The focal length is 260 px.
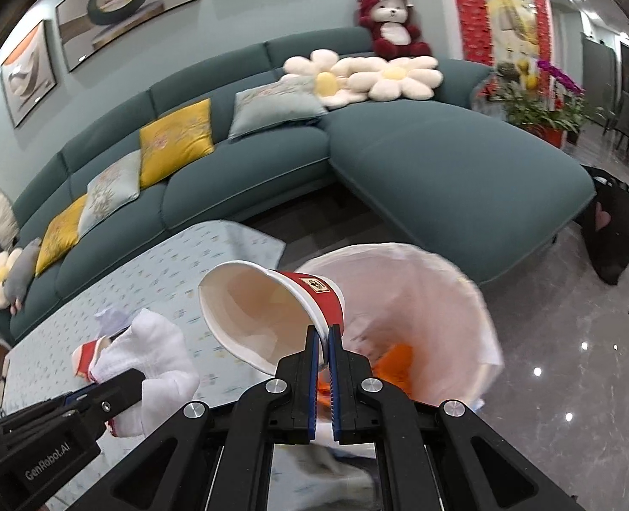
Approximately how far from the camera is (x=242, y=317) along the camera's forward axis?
0.501ft

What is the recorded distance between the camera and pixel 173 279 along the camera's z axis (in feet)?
1.430

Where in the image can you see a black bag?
[613,230]

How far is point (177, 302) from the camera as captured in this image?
39.1 centimetres

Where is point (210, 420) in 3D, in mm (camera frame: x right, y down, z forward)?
(-31, 48, 62)

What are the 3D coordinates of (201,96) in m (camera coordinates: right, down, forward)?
(-0.640, -0.901, 1.199)

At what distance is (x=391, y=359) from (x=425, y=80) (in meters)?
1.347

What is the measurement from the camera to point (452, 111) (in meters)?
0.875

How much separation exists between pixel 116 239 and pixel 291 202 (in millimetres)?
872

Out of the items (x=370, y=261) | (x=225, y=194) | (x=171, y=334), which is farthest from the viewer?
(x=225, y=194)

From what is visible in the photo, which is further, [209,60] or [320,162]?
[209,60]

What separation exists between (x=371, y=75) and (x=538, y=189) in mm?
1079

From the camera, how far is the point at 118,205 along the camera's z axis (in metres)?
0.942

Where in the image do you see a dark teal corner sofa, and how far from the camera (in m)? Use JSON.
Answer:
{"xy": [429, 162], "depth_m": 0.606}

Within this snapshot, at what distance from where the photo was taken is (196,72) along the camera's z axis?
1.135m

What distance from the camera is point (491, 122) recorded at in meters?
0.753

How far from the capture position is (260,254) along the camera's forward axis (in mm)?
604

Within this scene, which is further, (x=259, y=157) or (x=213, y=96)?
(x=213, y=96)

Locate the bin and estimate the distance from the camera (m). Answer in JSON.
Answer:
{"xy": [434, 307], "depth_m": 0.332}

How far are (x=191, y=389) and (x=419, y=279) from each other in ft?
0.985
